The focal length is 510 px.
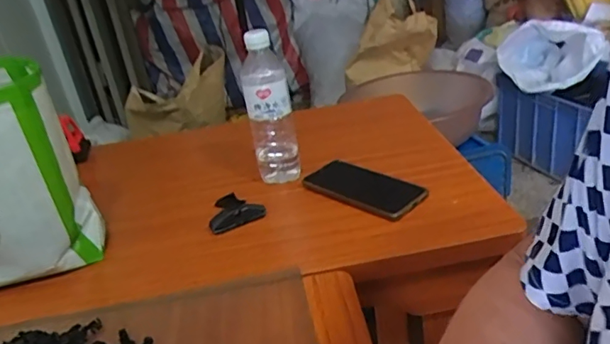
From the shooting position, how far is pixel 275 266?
570 millimetres

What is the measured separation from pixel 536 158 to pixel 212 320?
5.377 feet

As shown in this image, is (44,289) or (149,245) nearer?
(44,289)

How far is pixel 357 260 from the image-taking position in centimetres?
56.8

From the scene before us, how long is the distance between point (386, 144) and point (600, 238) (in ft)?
1.77

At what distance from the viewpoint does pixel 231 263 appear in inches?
22.90

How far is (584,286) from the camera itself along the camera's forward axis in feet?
1.01

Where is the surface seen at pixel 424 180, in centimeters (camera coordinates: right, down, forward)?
(16.3, 1.2, 70.0)

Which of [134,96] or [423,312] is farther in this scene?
[134,96]

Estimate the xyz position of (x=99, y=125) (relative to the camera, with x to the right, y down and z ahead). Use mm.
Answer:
(-861, -195, 2150)

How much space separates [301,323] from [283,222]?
0.18 m

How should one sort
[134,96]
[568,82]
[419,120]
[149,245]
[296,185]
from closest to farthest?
[149,245] → [296,185] → [419,120] → [134,96] → [568,82]

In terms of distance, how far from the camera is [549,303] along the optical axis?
1.036 ft

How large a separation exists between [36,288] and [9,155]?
7.25 inches

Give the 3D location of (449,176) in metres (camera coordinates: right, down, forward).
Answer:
(0.197, 0.006, 0.699)

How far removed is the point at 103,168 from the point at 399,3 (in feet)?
5.64

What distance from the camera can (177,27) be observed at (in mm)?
2731

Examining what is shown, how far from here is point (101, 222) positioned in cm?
63.7

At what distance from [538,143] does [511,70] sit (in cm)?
29.6

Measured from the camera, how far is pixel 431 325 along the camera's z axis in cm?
65.7

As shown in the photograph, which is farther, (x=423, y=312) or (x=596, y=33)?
(x=596, y=33)

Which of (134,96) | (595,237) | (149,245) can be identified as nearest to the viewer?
(595,237)

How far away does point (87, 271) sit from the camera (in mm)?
605
